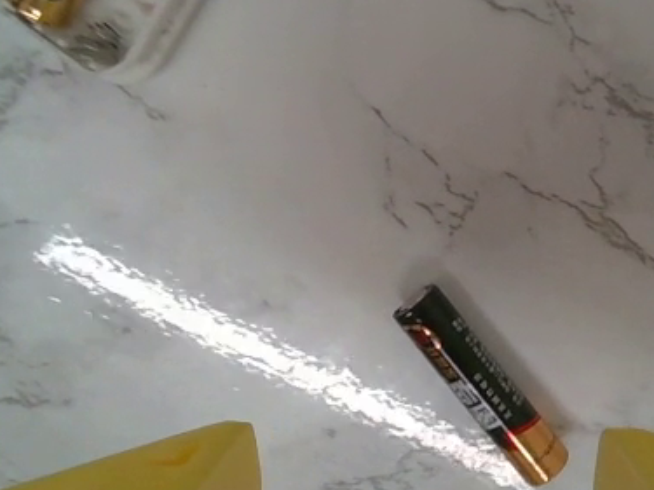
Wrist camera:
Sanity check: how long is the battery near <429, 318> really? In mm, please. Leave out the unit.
43
